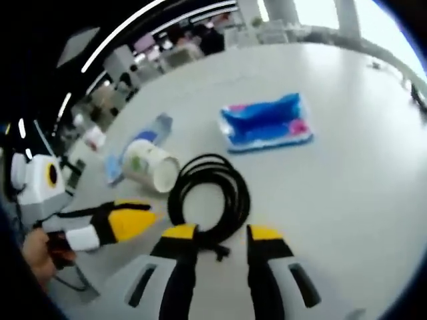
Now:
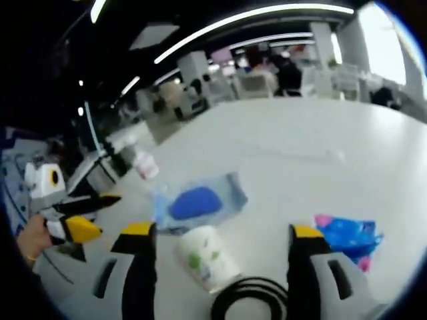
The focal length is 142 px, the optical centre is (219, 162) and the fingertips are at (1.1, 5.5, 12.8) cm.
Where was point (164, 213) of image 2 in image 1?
[116, 166]
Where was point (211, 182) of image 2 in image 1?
[147, 128]
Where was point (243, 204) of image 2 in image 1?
[171, 124]
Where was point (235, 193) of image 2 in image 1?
[164, 122]
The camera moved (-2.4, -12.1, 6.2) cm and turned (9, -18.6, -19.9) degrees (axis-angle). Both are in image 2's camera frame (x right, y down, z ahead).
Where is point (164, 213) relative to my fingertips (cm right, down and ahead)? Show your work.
Match in image 1: (116, 166)
Lens distortion: too large to triangulate
Depth by eye ≈ 28.3 cm
Right of the camera ≈ -12.2 cm
Down from the camera ≈ 11.3 cm
Offset = (right, down, depth) − fingertips = (-12.2, 11.3, 28.3) − (1.1, 5.5, 12.8) = (-13.3, 5.8, 15.5) cm
If I closed now, would that point be between the fingertips? no
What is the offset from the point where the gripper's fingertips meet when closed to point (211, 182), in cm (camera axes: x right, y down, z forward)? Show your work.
Match in image 1: (147, 128)
Lens distortion: too large to triangulate
Depth by eye ≈ 32.5 cm
Right of the camera = (x − centre x) × depth / focal length = (211 − 219) × 32.5 / 142 = -1.8 cm
Down from the camera = (y − centre y) × depth / focal length = (182 − 162) × 32.5 / 142 = 4.6 cm
Offset = (right, down, depth) − fingertips = (-1.8, 4.6, 32.5) − (1.1, 5.5, 12.8) = (-2.9, -0.9, 19.7) cm
If I closed now, would that point be between the fingertips? no
